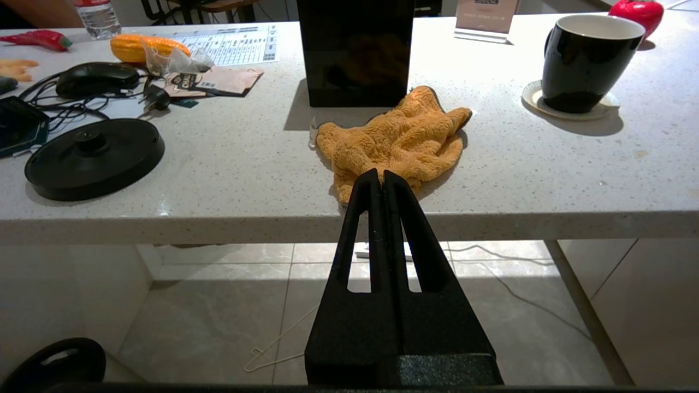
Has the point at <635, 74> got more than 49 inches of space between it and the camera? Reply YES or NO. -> NO
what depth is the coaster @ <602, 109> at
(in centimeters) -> 45.4
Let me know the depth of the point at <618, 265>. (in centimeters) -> 104.4
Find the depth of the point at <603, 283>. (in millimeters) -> 1124
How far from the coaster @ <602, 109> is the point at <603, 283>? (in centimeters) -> 90.8
